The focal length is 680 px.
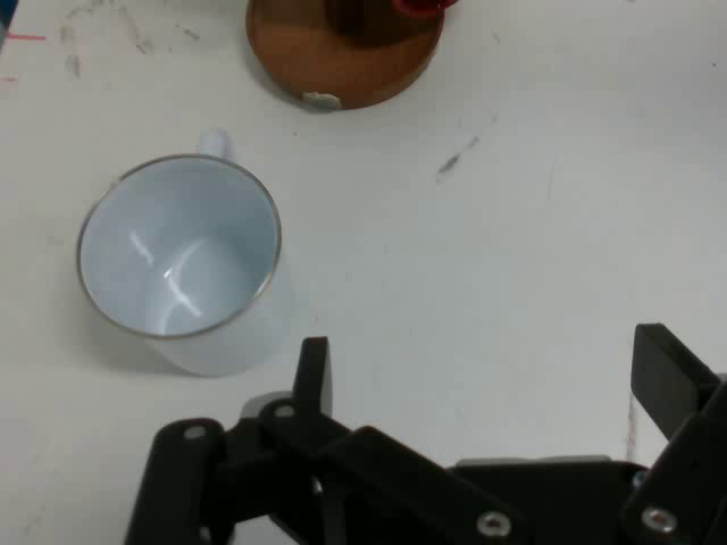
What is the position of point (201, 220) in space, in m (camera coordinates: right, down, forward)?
(-0.100, -0.031, 0.425)

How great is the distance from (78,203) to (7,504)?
0.203 meters

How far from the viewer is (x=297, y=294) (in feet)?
1.508

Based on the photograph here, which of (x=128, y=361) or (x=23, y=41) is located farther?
(x=23, y=41)

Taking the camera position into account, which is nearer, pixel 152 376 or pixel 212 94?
pixel 152 376

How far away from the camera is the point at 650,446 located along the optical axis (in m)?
0.416

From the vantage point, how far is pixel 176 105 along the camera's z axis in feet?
1.710

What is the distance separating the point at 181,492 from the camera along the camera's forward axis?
4.43 inches

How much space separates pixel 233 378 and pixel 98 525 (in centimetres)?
11.3

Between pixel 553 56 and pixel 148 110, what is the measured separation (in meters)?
0.312

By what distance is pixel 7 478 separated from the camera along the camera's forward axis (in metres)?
0.419

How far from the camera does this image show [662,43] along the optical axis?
21.15 inches

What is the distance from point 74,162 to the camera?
1.653ft

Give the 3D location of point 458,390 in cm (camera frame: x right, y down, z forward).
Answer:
(5.9, 7.5, 43.2)

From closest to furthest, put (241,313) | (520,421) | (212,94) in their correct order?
(241,313) < (520,421) < (212,94)

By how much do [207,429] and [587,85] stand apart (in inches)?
18.49

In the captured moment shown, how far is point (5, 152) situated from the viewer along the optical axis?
0.509m

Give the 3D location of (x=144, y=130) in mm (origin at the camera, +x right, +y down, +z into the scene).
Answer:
(-163, -105, 514)

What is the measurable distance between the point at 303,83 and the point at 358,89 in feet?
0.134

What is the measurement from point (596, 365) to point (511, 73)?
0.763 ft

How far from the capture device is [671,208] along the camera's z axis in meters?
0.478

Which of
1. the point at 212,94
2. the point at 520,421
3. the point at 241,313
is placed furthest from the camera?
the point at 212,94

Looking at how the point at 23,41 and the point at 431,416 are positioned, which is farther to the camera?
the point at 23,41
